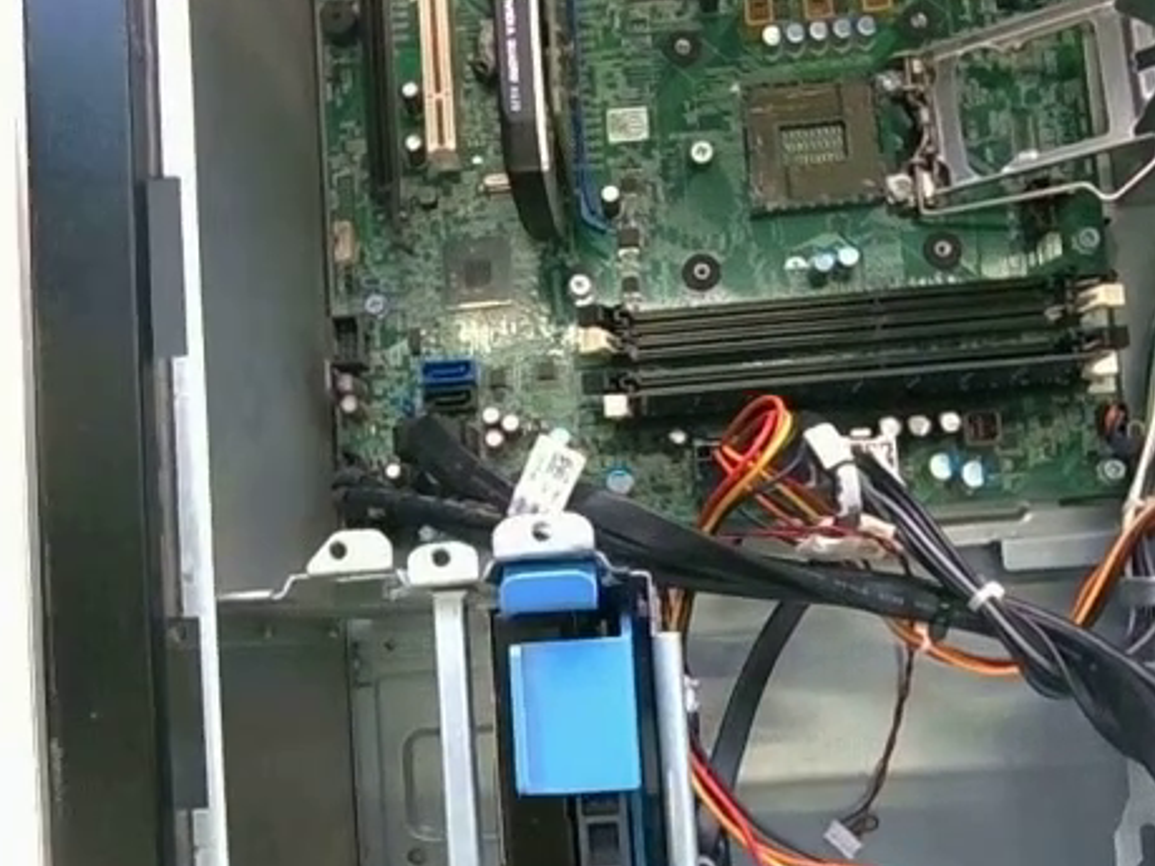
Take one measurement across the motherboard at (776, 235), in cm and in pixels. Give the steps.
Real size ≈ 24.4 cm
Edge pixels: (328, 235), (1105, 235)
Apparent size = 1105 - 328 = 777 px
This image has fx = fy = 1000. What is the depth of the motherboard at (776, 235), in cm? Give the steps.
Distance from the camera = focal length · real size / apparent size = 1000 · 24.4 / 777 = 31.4 cm
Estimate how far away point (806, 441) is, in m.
0.25
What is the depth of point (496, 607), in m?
0.18
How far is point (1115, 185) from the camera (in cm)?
29.1
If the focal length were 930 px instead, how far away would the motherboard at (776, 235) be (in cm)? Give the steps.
Distance from the camera = focal length · real size / apparent size = 930 · 24.4 / 777 = 29.2 cm
